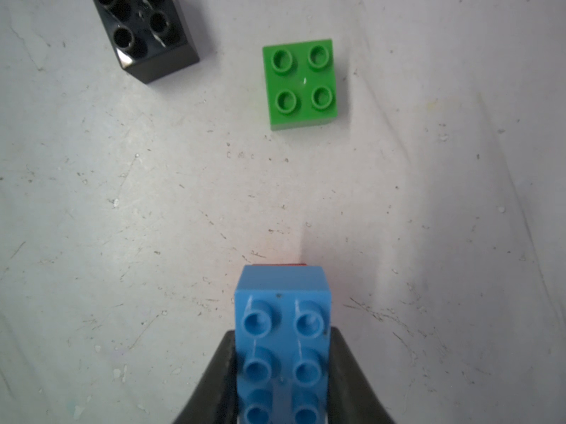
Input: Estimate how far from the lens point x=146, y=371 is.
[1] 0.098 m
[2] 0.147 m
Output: [2] 0.147 m
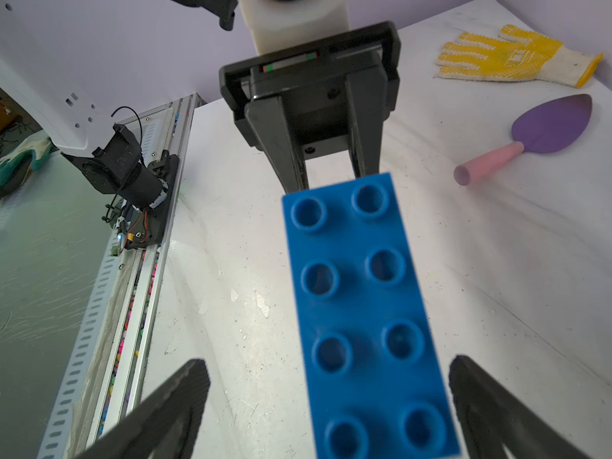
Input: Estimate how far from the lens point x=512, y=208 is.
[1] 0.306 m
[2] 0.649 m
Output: [1] 0.306 m
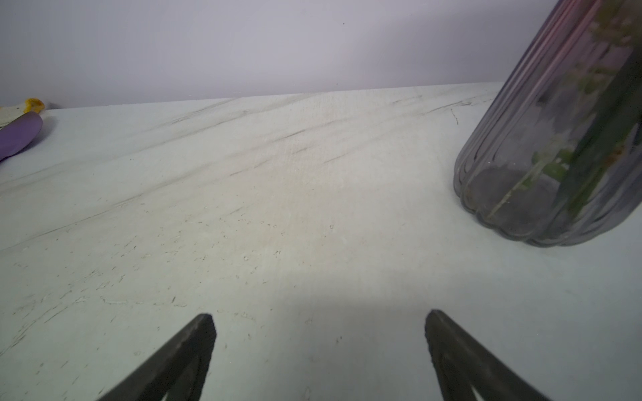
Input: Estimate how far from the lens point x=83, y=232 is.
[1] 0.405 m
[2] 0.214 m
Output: [2] 0.214 m
